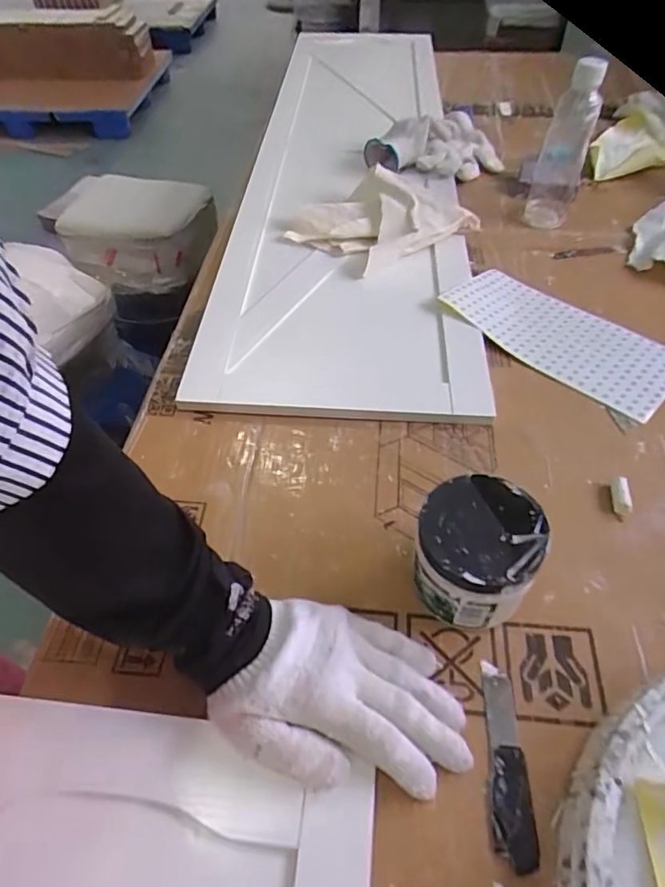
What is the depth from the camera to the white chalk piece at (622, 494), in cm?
43.6
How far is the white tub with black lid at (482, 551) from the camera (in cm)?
37.8
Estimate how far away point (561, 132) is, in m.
0.612
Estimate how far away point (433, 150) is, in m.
0.727
